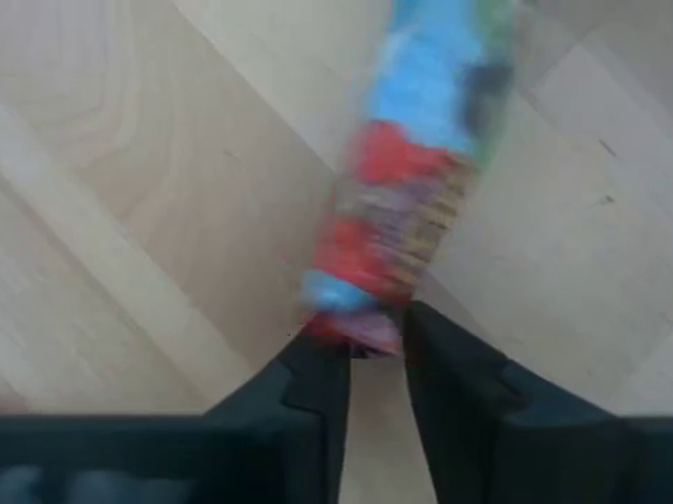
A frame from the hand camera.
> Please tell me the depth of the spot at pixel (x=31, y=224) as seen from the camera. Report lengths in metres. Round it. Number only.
0.10
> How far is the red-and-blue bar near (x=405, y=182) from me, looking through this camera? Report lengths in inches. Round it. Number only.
4
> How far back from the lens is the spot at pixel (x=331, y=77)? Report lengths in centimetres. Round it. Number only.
11
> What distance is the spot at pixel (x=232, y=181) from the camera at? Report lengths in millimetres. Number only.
105
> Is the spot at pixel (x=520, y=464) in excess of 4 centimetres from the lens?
yes
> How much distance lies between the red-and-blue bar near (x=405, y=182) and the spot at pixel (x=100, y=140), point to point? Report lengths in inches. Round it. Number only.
3
